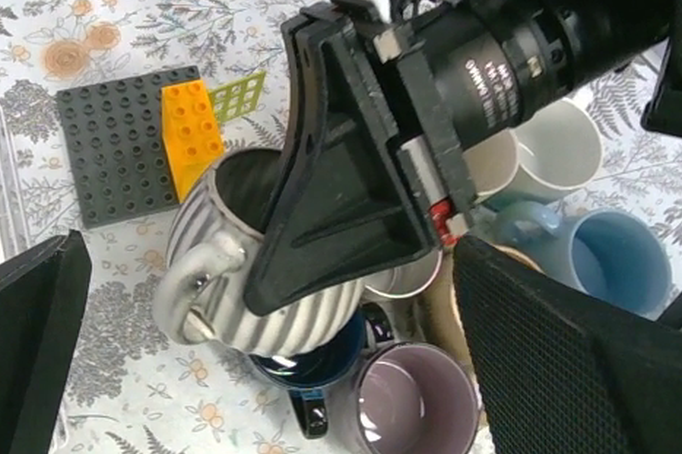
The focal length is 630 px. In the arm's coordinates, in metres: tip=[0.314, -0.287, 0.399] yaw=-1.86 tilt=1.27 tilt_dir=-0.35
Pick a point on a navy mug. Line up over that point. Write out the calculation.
Navy mug: at (310, 371)
Where the gripper would land: (185, 369)
Offset right in the image ≈ 0.084 m
Offset up in the image ≈ -0.005 m
Image right, in the arm's axes = (cos(yaw), sin(yaw)) = (cos(-1.86), sin(-1.86)) = (-0.285, -0.958)
Image up, in the arm's axes = (-sin(yaw), cos(yaw)) = (0.958, -0.285)
Move = offset right · image right + offset up · image up = 0.084 · (-0.285, -0.958) + (-0.005) · (0.958, -0.285) = (-0.029, -0.079) m
Goal = tip + move = (0.314, -0.287) + (-0.029, -0.079) = (0.285, -0.366) m
Distance to move = √((-0.029)² + (-0.079)²) = 0.084 m
Lined up to begin with (within 0.02 m)? 0.084 ≥ 0.02, so no
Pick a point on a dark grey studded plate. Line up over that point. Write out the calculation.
Dark grey studded plate: at (107, 111)
Where the gripper would land: (185, 369)
Offset right in the image ≈ -0.081 m
Offset up in the image ≈ 0.216 m
Image right, in the arm's axes = (cos(yaw), sin(yaw)) = (cos(-1.86), sin(-1.86)) = (-0.285, -0.958)
Image up, in the arm's axes = (-sin(yaw), cos(yaw)) = (0.958, -0.285)
Move = offset right · image right + offset up · image up = -0.081 · (-0.285, -0.958) + 0.216 · (0.958, -0.285) = (0.230, 0.016) m
Goal = tip + move = (0.314, -0.287) + (0.230, 0.016) = (0.544, -0.271) m
Distance to move = √(0.230² + 0.016²) = 0.231 m
Lined up to begin with (within 0.02 m)? 0.231 ≥ 0.02, so no
